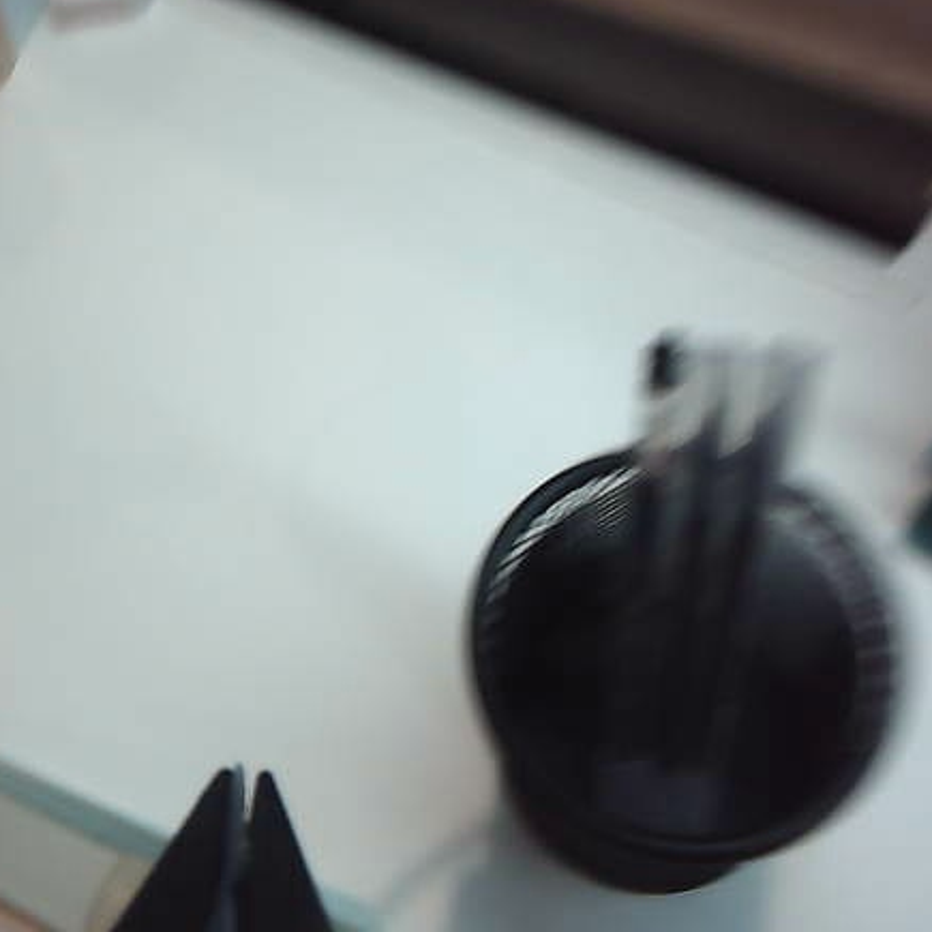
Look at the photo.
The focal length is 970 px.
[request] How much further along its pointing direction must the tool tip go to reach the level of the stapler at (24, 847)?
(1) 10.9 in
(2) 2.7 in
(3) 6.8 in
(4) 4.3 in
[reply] 4
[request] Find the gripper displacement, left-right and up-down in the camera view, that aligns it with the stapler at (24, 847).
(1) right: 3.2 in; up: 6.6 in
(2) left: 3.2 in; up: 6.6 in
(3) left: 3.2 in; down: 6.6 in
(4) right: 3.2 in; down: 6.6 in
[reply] 3
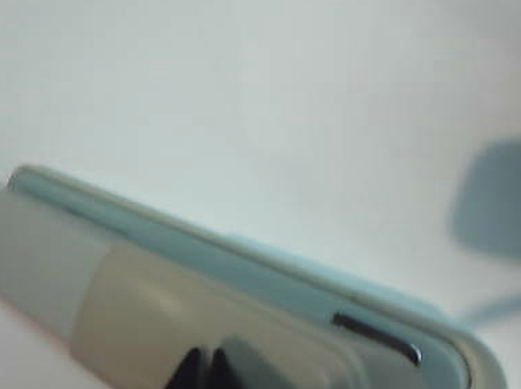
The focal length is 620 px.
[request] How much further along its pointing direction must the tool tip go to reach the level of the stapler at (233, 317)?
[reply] 0.4 in
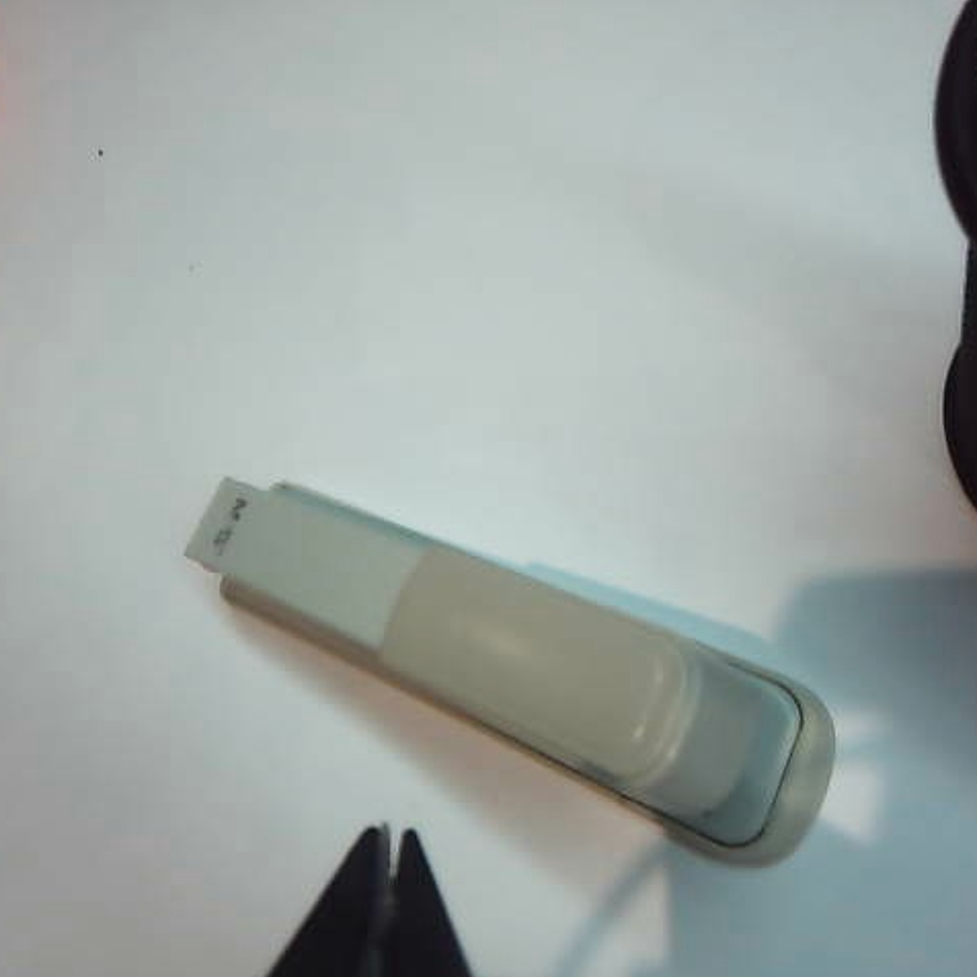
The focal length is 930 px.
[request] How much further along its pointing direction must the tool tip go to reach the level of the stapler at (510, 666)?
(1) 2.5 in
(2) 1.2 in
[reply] 1
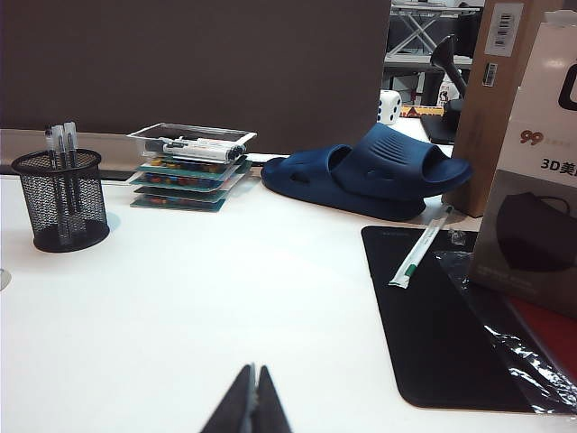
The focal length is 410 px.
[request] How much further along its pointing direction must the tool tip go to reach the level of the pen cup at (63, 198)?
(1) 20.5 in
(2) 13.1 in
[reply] 2
